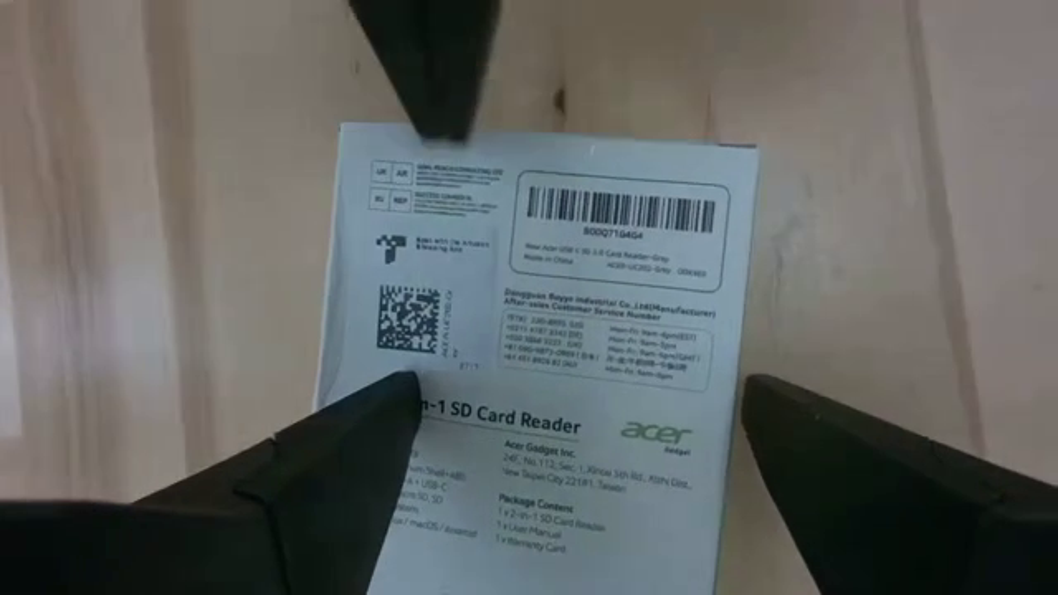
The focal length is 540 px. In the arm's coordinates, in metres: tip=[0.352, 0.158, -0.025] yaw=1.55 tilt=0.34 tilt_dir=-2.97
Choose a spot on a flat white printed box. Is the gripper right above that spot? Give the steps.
Flat white printed box: at (538, 349)
Where the gripper would land: (582, 389)
Gap right in the image ≈ -0.009 m
Gap up in the image ≈ 0.009 m
Image right, in the arm's axes = (cos(yaw), sin(yaw)) = (cos(1.55), sin(1.55)) = (0.021, 1.000)
Image up, in the arm's axes = (-sin(yaw), cos(yaw)) = (-1.000, 0.021)
Move = gap right × image right + gap up × image up = -0.009 × (0.021, 1.000) + 0.009 × (-1.000, 0.021) = (-0.009, -0.009) m
Target = tip + move = (0.352, 0.158) + (-0.009, -0.009) = (0.343, 0.149) m
Distance to move = √((-0.009)² + (-0.009)²) = 0.013 m
Lined up (within 0.02 m)? 0.013 < 0.02, so yes
